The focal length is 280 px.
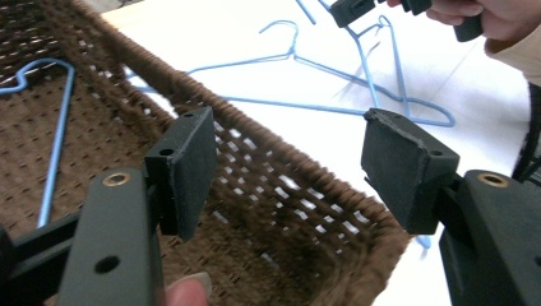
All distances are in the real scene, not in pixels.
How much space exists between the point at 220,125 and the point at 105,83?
0.510 feet

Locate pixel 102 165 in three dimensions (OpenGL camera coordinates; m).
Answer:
(-0.150, -0.011, -0.246)

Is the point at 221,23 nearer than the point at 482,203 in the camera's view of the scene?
No

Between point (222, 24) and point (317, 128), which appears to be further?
point (222, 24)

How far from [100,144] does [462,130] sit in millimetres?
392

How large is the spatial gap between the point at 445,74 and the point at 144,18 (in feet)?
1.520

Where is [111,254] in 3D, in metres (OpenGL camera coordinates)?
(-0.030, -0.019, -0.052)

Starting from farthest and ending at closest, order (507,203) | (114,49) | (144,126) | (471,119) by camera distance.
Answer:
1. (471,119)
2. (144,126)
3. (114,49)
4. (507,203)

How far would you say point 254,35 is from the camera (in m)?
0.415

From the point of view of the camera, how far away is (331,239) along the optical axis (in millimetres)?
139

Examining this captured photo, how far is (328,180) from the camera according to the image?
12.1 centimetres

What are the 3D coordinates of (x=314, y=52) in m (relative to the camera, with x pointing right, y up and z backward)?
(0.063, 0.144, -0.398)

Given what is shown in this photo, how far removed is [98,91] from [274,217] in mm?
247

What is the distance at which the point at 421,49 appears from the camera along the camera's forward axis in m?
0.427

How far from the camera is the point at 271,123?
0.303 m

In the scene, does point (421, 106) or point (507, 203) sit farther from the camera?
point (421, 106)

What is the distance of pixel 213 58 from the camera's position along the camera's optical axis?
0.369 meters

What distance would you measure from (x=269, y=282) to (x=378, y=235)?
4.60 inches

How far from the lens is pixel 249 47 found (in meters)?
0.391

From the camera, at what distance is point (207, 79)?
13.35 inches

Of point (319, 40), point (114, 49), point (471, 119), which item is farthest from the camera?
point (319, 40)

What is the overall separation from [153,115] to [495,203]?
21.5cm

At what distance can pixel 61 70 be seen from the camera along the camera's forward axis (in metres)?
0.316
